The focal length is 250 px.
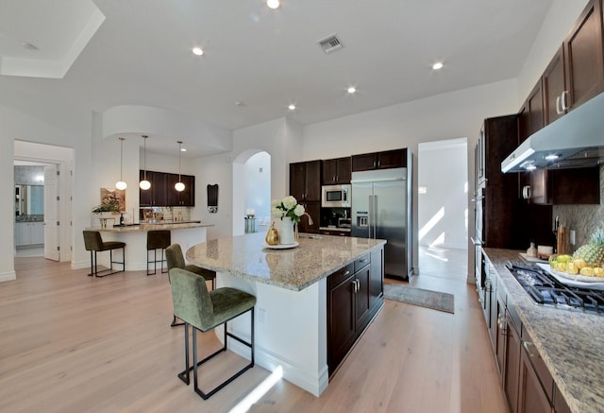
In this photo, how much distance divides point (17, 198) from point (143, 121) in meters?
6.15

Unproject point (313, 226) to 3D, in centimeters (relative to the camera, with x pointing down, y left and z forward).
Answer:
(43, -26, 538)

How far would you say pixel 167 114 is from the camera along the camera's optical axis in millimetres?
5148

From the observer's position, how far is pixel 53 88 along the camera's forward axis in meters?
4.21

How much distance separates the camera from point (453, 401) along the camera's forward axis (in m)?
1.70

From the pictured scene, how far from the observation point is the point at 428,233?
7719 mm

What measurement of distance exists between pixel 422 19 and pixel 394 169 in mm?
2165

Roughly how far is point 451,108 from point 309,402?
4.71 meters

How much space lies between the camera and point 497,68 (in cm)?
351

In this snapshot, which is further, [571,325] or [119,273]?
[119,273]

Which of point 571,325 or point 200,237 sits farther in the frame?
point 200,237

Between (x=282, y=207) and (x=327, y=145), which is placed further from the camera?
(x=327, y=145)

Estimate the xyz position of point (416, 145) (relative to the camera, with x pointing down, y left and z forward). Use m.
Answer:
(-1.14, -2.14, 4.61)

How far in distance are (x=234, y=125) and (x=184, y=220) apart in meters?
3.64

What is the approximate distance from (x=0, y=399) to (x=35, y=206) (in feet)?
28.6

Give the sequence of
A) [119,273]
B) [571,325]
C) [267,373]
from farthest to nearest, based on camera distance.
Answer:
[119,273], [267,373], [571,325]

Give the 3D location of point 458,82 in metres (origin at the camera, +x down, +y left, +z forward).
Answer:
(-1.96, -2.48, 3.92)

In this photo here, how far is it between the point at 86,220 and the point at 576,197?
7.37 meters

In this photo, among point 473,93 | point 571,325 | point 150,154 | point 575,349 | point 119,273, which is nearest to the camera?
point 575,349

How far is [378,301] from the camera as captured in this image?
122 inches

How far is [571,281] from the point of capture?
1.46 metres

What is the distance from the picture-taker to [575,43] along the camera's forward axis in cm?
150

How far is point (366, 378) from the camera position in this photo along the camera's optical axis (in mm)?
1922
